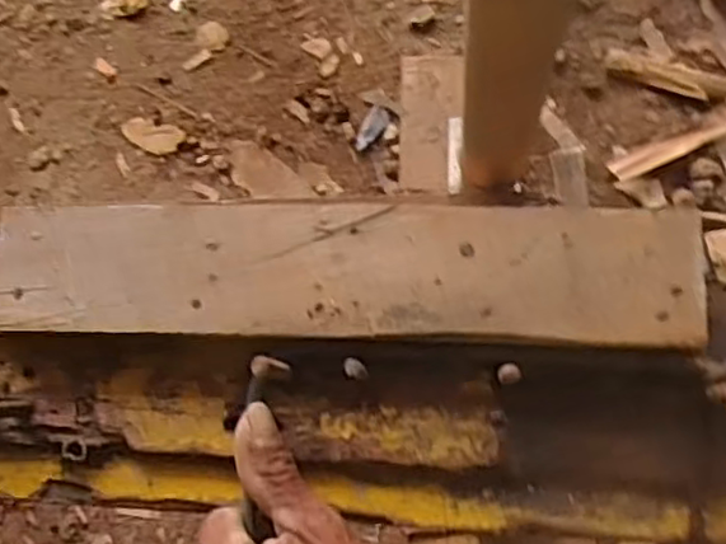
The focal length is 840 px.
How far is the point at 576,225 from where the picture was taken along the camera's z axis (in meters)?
0.365

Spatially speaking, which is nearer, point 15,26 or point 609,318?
point 609,318

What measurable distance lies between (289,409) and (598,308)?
14.5cm

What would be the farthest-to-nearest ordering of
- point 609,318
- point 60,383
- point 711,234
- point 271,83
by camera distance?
point 271,83, point 711,234, point 60,383, point 609,318

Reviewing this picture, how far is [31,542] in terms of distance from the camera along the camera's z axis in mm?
1160

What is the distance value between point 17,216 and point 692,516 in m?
0.335

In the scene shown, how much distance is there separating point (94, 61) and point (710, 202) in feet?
3.081

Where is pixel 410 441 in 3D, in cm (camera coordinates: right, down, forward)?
(2.1, 7.6, 37.5)

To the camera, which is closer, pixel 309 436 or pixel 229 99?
pixel 309 436

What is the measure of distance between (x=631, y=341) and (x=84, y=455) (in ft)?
0.834

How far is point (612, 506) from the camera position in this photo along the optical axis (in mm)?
367

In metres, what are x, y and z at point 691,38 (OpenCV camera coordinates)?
(0.465, -0.331, 1.194)

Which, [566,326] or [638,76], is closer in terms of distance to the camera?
[566,326]

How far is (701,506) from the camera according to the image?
1.194 ft

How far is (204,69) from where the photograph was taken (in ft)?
4.248

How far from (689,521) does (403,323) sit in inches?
5.90

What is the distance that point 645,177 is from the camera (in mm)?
1154

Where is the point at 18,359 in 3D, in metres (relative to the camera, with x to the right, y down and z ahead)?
(-0.168, 0.042, 0.406)

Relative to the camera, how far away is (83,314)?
38.6cm

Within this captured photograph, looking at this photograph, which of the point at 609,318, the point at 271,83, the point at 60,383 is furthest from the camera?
the point at 271,83

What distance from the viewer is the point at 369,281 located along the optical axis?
1.217 feet

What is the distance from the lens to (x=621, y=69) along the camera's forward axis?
3.920ft

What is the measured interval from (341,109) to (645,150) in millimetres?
439
